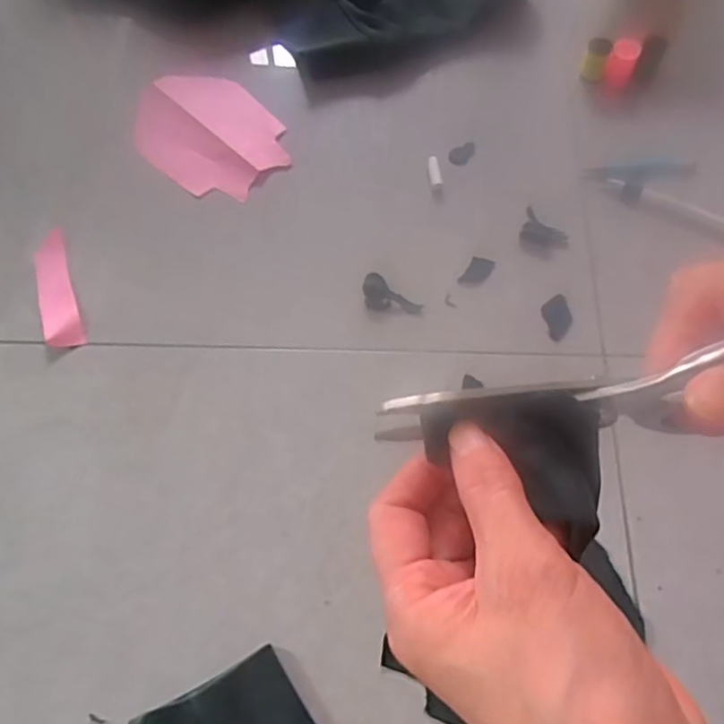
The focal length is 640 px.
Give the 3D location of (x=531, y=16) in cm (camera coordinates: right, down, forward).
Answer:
(16.0, -32.6, 60.2)

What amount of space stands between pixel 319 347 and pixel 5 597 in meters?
0.256

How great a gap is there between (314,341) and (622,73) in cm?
35.8

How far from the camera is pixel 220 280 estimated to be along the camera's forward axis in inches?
19.25

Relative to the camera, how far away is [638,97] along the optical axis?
0.548 metres

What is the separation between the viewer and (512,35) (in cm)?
59.0

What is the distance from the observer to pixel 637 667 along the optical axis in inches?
6.54

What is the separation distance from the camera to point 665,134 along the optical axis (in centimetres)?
53.4

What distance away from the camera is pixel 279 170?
20.65 inches

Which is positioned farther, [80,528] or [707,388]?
[80,528]

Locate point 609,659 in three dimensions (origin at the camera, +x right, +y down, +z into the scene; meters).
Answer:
(0.064, 0.077, 0.164)

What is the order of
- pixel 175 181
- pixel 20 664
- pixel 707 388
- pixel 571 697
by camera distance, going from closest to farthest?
pixel 571 697 → pixel 707 388 → pixel 20 664 → pixel 175 181

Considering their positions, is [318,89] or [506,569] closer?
[506,569]

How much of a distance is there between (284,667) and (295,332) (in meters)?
0.222

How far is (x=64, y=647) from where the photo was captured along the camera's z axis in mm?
386

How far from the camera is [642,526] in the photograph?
1.348ft

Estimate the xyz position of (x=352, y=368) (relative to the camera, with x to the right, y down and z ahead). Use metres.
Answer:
(-0.007, 0.005, 0.454)

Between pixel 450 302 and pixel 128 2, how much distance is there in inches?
16.06

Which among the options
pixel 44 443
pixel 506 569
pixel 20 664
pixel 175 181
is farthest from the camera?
pixel 175 181

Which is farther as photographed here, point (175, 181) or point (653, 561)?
point (175, 181)

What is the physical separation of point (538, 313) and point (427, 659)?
33.0 cm

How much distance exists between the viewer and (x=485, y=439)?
0.728ft

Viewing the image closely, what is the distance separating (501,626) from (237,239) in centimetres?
39.1
